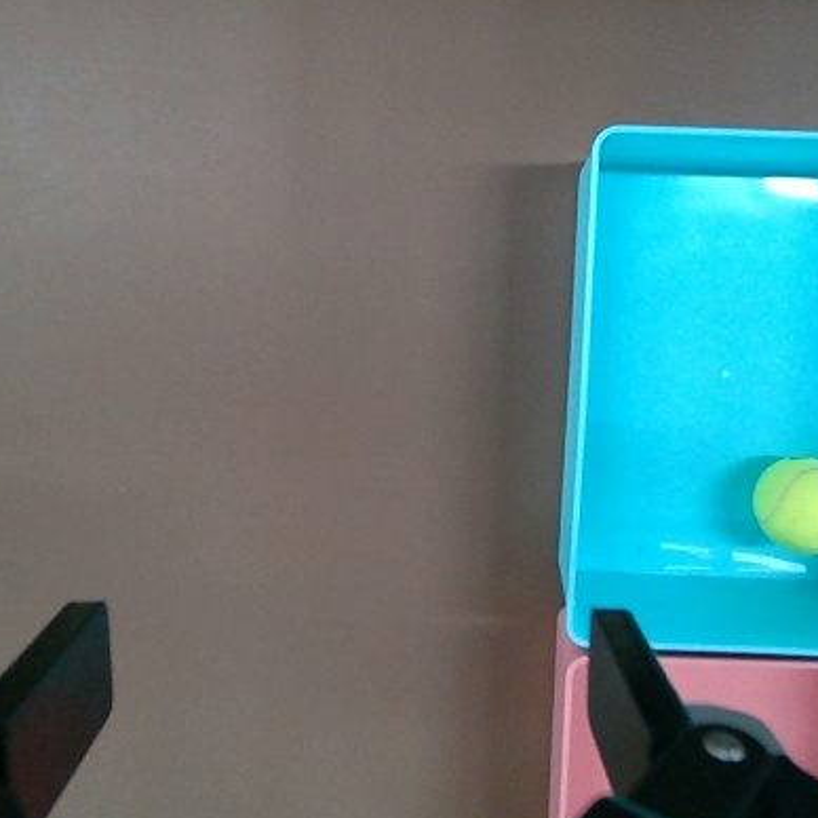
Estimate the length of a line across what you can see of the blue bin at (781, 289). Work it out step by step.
Real span ~ 32.1 cm
Opposite edges: (766, 653), (794, 133)
Span in pixels = sqrt((794 - 766)**2 + (653 - 133)**2) = 521 px
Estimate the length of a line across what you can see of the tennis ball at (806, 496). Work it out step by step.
Real span ~ 6.3 cm
Opposite edges: (806, 458), (806, 553)
Span in pixels = 553 - 458 = 95 px
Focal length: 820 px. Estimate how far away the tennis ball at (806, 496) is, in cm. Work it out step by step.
Depth = focal length * real span / span in pixels = 820 * 6.3 / 95 = 54.4 cm
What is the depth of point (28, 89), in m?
0.578
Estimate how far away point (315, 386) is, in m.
0.590
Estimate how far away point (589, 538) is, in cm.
59.5
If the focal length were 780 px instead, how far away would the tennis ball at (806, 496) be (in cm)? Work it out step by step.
Depth = focal length * real span / span in pixels = 780 * 6.3 / 95 = 51.7 cm
